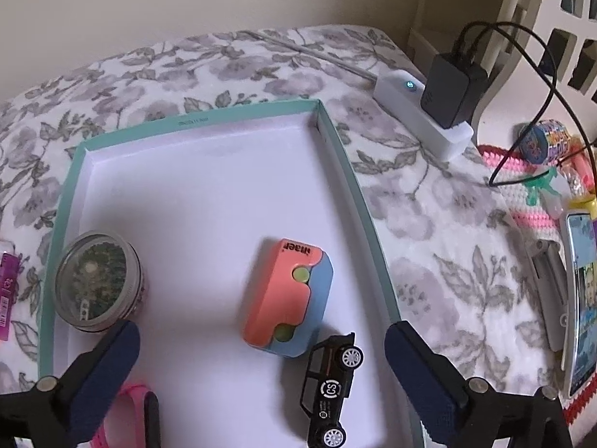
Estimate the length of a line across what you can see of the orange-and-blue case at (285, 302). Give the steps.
Actual size ≈ 7.0 cm
Edge pixels: (271, 353), (302, 242)
Apparent size = √((302 − 271)² + (353 − 242)²) = 115 px
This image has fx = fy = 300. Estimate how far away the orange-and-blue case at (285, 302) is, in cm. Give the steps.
Depth = focal length × actual size ÷ apparent size = 300 × 7.0 ÷ 115 = 18.3 cm
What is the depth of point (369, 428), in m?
0.147
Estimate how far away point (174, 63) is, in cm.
34.6
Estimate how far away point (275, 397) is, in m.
0.161
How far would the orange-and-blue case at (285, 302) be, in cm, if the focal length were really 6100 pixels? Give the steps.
Depth = focal length × actual size ÷ apparent size = 6100 × 7.0 ÷ 115 = 371.3 cm
